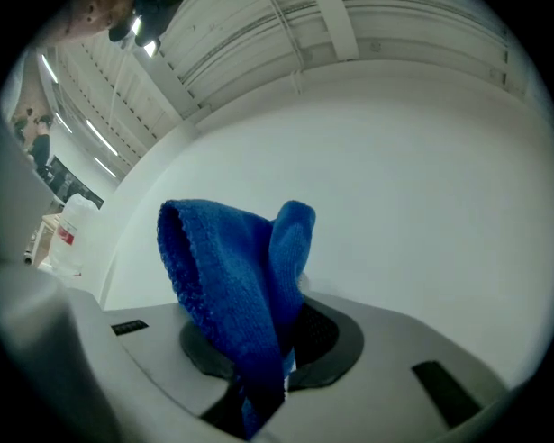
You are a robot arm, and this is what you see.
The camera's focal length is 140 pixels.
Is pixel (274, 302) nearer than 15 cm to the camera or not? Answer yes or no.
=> yes
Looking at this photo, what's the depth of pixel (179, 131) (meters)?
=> 1.346 m
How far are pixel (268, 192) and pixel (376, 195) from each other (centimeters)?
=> 17.1 cm
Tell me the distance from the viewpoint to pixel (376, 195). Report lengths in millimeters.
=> 143 mm
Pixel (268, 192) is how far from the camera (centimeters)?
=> 24.2 cm
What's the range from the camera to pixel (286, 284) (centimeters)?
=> 7.6 cm
